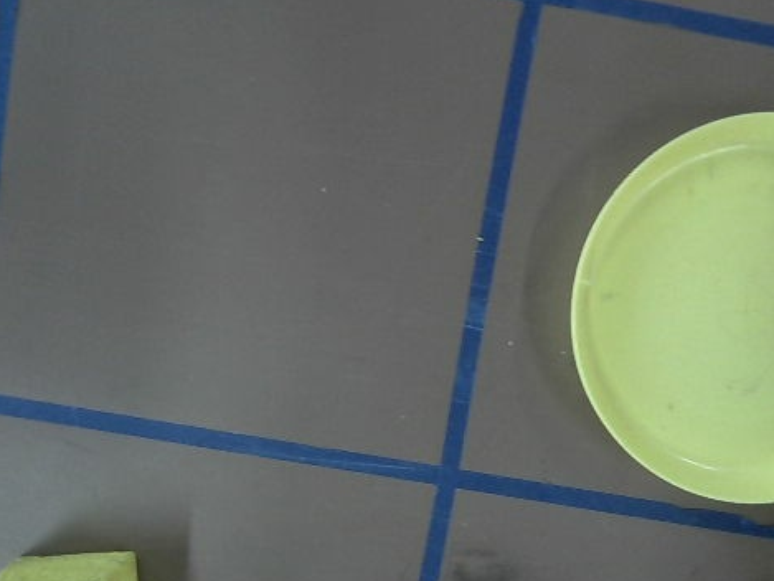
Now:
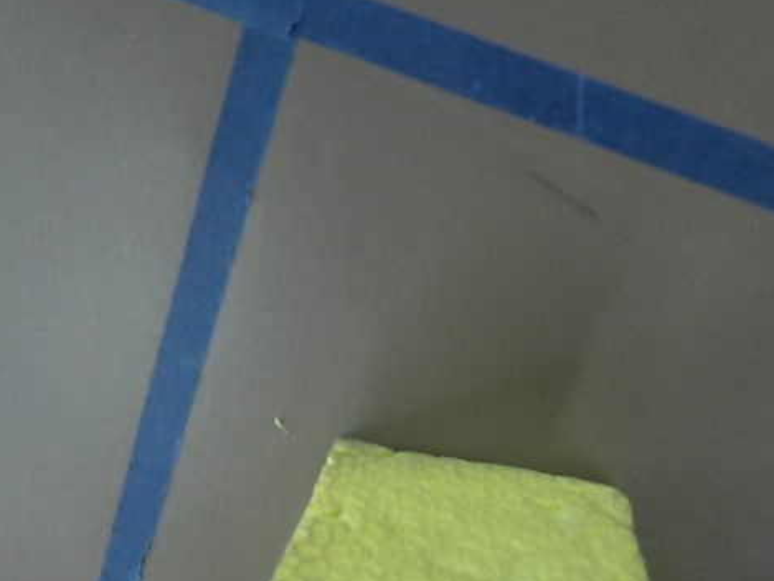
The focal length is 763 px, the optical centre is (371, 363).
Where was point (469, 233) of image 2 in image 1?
[49, 466]
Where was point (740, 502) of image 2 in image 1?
[177, 545]
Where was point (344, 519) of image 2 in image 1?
[5, 579]
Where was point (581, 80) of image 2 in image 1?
[72, 408]
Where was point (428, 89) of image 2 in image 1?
[21, 420]
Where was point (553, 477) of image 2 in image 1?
[105, 552]
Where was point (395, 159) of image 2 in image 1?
[15, 445]
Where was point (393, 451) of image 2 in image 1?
[42, 556]
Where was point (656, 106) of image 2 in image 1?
[99, 412]
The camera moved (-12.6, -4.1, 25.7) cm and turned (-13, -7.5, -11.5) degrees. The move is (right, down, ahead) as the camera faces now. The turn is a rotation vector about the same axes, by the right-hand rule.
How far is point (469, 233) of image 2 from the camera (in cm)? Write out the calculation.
Match in image 1: (49, 466)
Lens distortion: small
Without the rotation = (49, 466) rotated by (13, 7.5, 11.5) degrees = (163, 238)
Parallax in x = 163 − 469 = -306 px
Pixels from centre = 163 − 371 = -208 px
Depth = (focal length × move right − pixels from centre × move ahead) / parallax = (763 × (-12.6) − (-208) × 25.7) / (-306) = (-9613.8 − (-5345.6)) / (-306) = -4268.2 / (-306) = 13.9 cm
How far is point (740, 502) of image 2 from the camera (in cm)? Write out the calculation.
Match in image 1: (177, 545)
Lens distortion: small
Without the rotation = (177, 545) rotated by (13, 7.5, 11.5) degrees = (270, 337)
Parallax in x = 270 − 740 = -470 px
Pixels from centre = 270 − 371 = -101 px
Depth = (focal length × move right − pixels from centre × move ahead) / parallax = (763 × (-12.6) − (-101) × 25.7) / (-470) = (-9613.8 − (-2595.7)) / (-470) = -7018.1 / (-470) = 14.9 cm
